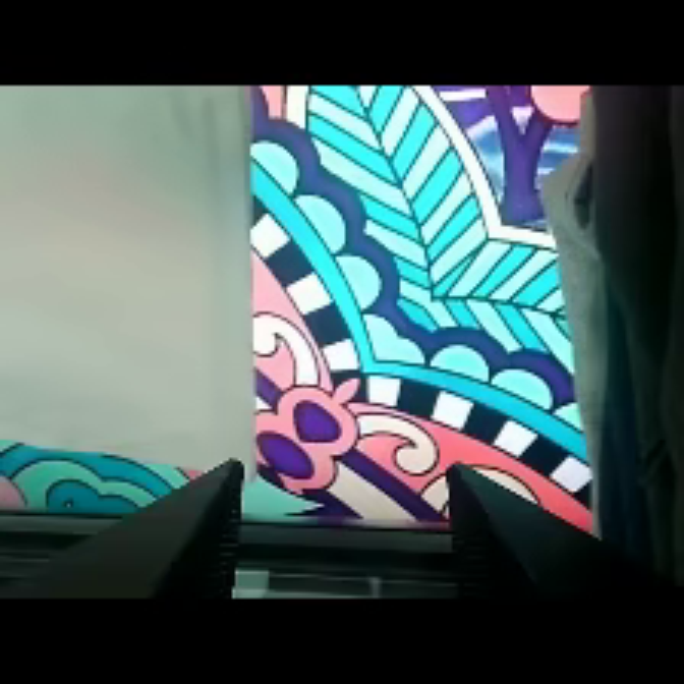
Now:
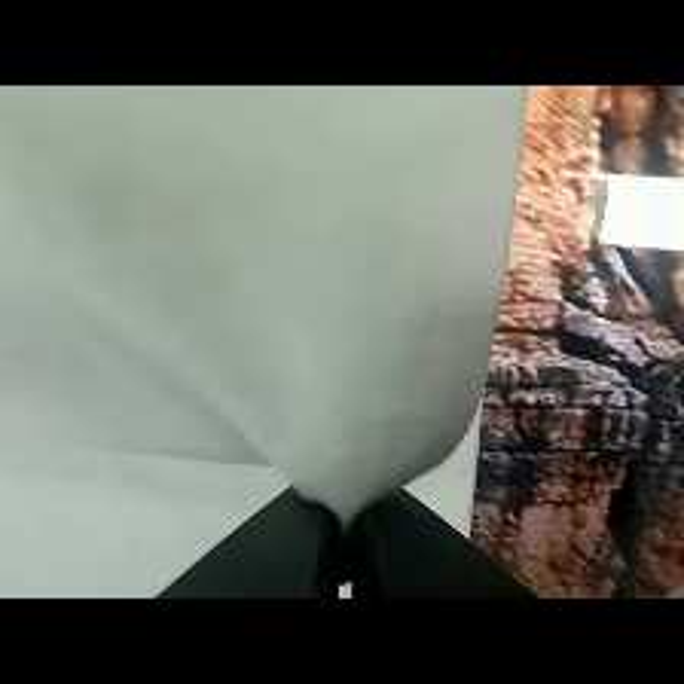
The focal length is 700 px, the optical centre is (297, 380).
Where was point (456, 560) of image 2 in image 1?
on the gripper
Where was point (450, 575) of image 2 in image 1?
on the gripper
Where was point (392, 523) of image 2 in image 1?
on the gripper
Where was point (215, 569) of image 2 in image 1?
on the gripper
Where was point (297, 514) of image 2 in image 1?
on the gripper
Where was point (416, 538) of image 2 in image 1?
on the gripper
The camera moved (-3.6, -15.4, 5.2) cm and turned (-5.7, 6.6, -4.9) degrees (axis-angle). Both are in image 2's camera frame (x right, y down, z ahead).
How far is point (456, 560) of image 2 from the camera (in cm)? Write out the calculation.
Match in image 1: it moves with the camera, so can't triangulate
Depth by eye ≈ 11.3 cm
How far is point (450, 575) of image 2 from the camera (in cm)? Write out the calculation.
Match in image 1: it moves with the camera, so can't triangulate
Depth by eye ≈ 10.7 cm
